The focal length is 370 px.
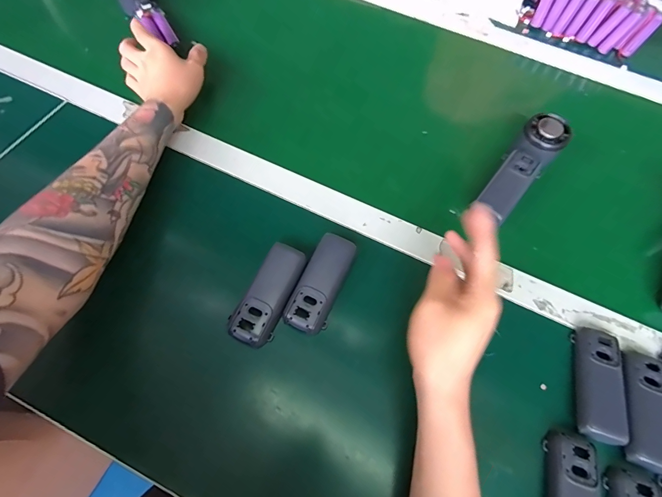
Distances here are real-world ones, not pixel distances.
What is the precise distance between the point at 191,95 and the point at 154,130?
81 mm

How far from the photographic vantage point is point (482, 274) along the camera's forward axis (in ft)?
1.026

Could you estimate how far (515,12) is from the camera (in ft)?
2.091

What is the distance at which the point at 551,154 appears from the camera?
45.4 cm

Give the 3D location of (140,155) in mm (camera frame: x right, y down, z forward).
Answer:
(-203, -99, 393)

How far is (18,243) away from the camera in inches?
11.39

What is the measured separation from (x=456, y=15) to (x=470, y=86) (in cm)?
35.3

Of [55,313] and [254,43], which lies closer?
[55,313]

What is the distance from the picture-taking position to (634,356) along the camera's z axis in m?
0.372

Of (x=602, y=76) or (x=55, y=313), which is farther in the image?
(x=602, y=76)

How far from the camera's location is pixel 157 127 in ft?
1.370

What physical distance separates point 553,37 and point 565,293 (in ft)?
1.592

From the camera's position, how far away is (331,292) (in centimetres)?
38.2

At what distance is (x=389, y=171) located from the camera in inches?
40.34

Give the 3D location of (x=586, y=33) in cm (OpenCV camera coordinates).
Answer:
(42.3, -35.5, 61.2)

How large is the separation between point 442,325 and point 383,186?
774mm

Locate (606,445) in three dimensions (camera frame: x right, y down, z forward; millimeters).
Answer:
(257, 184, 345)

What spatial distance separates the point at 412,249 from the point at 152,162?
313mm

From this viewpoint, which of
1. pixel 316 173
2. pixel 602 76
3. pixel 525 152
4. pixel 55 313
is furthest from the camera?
pixel 316 173

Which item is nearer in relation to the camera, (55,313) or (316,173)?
(55,313)

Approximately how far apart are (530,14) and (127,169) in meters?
0.703

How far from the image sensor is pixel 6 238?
285mm

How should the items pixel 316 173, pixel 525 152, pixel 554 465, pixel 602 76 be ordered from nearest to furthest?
pixel 554 465, pixel 525 152, pixel 602 76, pixel 316 173
